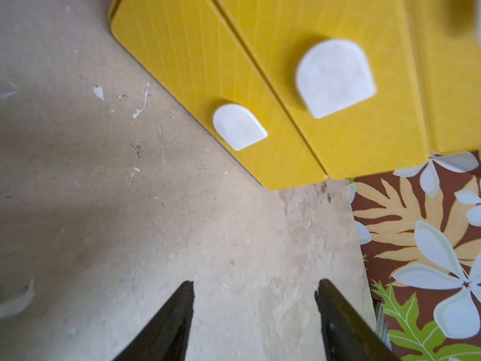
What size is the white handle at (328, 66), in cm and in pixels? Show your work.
Physical size ≈ 3.2 cm
Edge pixels: (318, 43), (346, 107)
Size in pixels = √((346 - 318)² + (107 - 43)²) = 70 px
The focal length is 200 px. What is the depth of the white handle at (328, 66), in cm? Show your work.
Depth = focal length · physical size / size in pixels = 200 · 3.2 / 70 = 9.1 cm
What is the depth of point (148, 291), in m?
0.124
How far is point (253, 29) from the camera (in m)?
0.099
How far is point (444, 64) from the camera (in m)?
0.091
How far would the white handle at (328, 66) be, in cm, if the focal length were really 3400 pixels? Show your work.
Depth = focal length · physical size / size in pixels = 3400 · 3.2 / 70 = 155.4 cm
